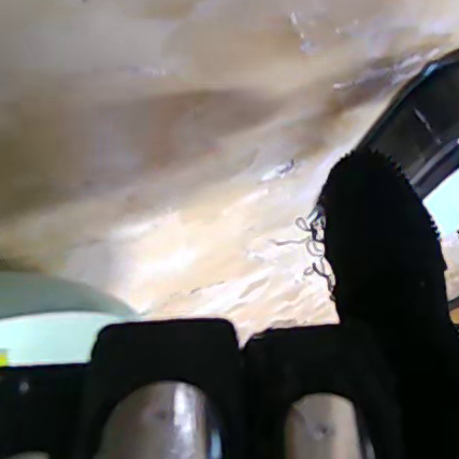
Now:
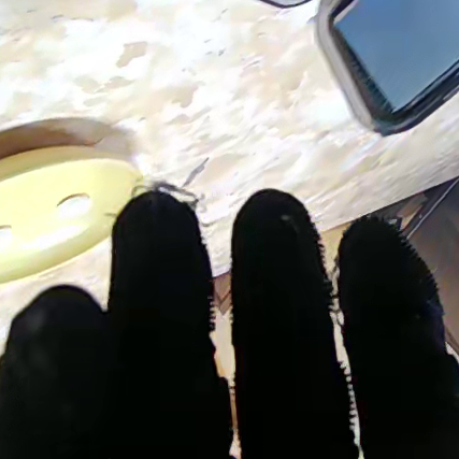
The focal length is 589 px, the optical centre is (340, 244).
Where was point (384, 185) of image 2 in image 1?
out of view
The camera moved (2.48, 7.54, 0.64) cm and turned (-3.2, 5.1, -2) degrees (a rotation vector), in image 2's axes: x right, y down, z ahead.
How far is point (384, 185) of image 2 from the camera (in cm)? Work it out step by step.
Same point in image 1: out of view, so can't triangulate
Depth: about 62.2 cm
